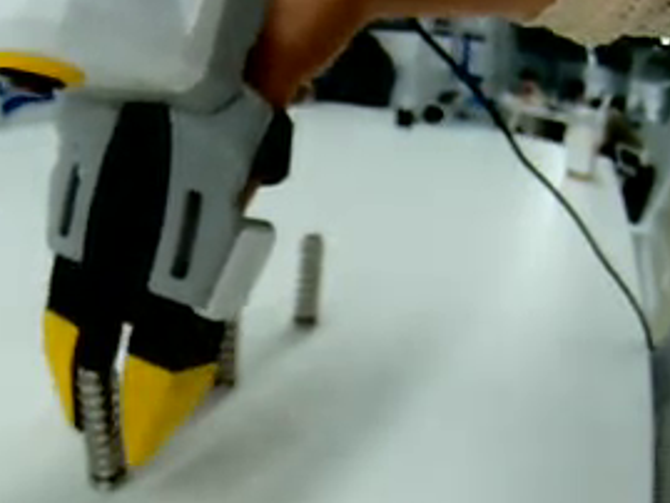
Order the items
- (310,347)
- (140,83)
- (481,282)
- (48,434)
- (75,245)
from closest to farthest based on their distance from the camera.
(140,83)
(75,245)
(48,434)
(310,347)
(481,282)

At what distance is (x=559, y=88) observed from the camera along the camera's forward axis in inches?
216.42

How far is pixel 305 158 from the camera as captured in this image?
0.849 meters

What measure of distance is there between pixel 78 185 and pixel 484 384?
235 mm

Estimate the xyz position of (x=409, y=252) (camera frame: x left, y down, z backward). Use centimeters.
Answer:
(-6.8, 0.1, -47.8)

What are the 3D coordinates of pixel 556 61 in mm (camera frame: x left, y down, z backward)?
(-2638, -2131, -5438)

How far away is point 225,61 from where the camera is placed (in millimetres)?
131

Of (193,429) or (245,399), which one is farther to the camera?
(245,399)

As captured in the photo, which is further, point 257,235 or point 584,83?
point 584,83

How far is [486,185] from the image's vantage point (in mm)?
810

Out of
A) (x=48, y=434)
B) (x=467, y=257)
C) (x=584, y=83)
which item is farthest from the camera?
(x=584, y=83)

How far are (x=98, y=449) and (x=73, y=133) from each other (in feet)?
0.389

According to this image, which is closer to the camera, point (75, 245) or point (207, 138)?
point (207, 138)

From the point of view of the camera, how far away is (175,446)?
21.0 cm

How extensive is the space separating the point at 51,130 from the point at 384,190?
731 millimetres

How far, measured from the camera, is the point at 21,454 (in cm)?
18.4

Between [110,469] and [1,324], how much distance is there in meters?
0.156

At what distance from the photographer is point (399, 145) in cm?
108.0

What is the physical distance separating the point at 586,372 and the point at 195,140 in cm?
28.7

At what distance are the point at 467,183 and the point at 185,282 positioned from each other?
2.304 ft

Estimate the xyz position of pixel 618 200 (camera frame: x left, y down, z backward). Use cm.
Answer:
(-54.2, -9.8, -89.4)

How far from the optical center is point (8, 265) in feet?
1.156

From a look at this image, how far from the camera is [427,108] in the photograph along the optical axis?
60.31 inches
